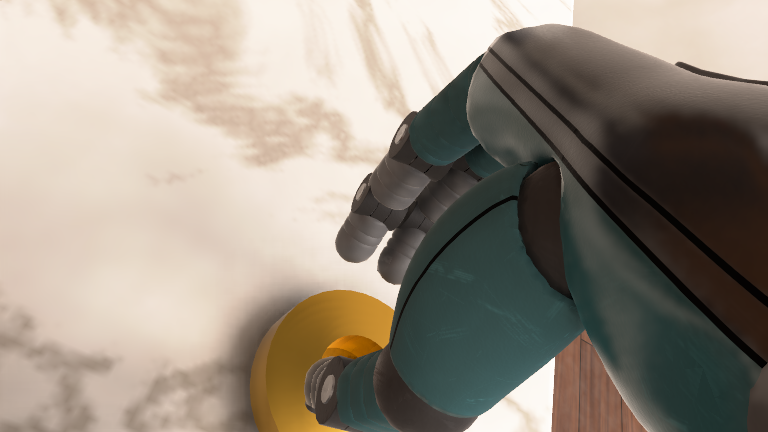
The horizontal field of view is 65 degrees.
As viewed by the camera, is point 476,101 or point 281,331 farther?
point 281,331

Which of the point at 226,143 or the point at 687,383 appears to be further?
the point at 226,143

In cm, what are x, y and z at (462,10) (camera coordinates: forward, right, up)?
(39.1, 5.1, 13.4)

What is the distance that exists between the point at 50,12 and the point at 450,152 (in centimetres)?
17.0

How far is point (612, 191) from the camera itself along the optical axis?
73 millimetres

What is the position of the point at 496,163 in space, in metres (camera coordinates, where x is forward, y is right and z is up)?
(0.174, 0.032, 0.015)

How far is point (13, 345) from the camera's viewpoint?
0.173m

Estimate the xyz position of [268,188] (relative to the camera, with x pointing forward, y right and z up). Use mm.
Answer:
(246, -47, 11)

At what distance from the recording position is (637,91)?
83mm

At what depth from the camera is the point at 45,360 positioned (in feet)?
0.577

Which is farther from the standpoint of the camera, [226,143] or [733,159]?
[226,143]

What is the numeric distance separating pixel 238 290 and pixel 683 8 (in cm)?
188.1

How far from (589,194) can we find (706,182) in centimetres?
1.5

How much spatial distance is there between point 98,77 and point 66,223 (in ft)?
0.206

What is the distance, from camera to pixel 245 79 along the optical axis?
0.266 meters

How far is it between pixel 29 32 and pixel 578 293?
223 mm

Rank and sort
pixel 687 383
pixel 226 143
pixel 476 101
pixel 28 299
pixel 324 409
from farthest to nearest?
pixel 226 143 → pixel 28 299 → pixel 324 409 → pixel 476 101 → pixel 687 383

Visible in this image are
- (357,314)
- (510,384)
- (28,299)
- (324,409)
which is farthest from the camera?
(357,314)

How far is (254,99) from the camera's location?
0.863 feet

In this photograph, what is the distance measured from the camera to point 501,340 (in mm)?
94

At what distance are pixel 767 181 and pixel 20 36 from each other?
23.9 centimetres

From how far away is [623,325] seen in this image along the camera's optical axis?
0.070 metres

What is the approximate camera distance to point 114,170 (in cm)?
21.4
